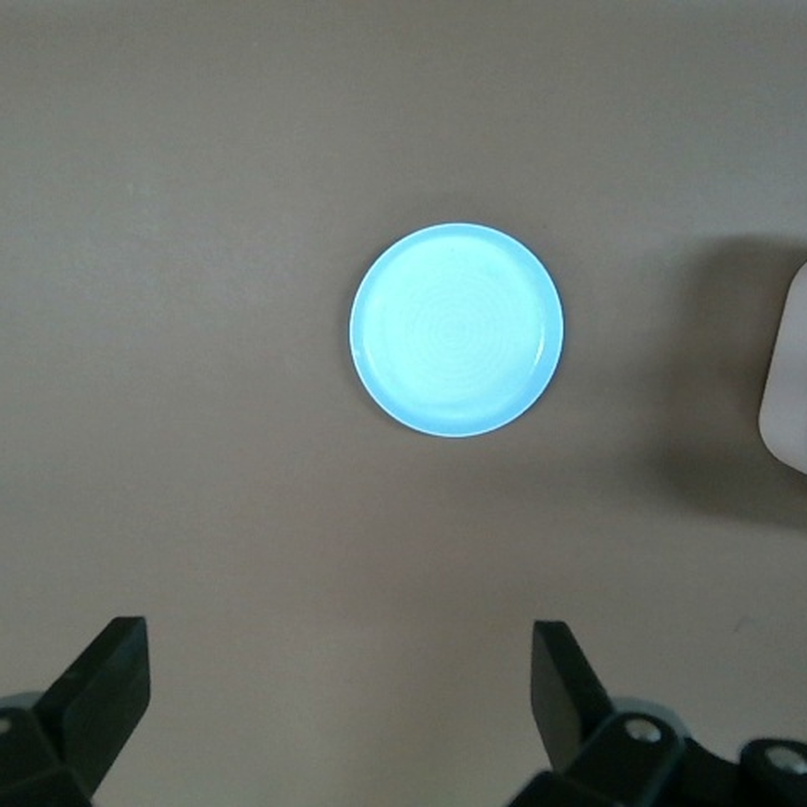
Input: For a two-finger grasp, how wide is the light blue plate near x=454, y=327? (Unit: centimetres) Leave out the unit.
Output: 18.6
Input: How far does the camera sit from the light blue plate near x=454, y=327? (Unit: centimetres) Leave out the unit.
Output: 58.3
